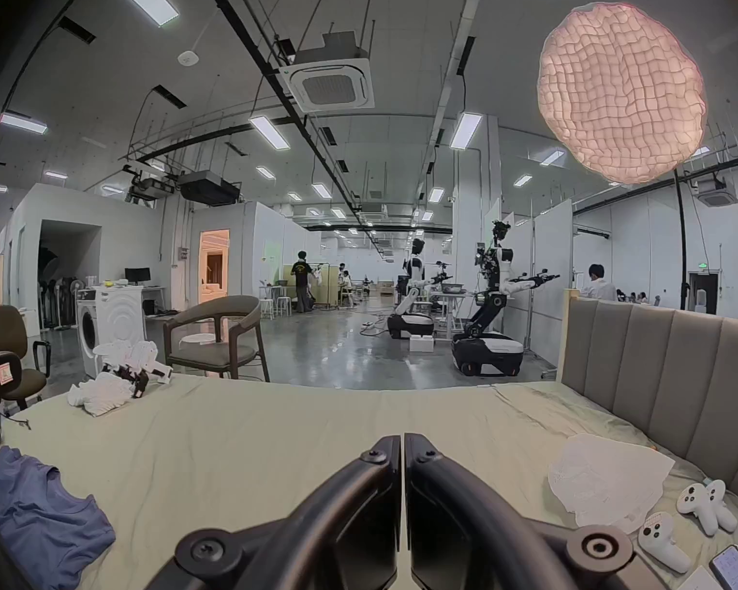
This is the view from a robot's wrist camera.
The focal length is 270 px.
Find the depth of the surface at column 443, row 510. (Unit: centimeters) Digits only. 6
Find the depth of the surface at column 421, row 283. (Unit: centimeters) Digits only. 402
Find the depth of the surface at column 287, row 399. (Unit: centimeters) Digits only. 85
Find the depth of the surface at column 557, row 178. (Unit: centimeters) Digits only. 621
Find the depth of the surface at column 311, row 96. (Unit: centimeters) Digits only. 297
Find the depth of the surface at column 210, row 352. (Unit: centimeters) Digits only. 152
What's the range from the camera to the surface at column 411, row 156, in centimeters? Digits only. 687
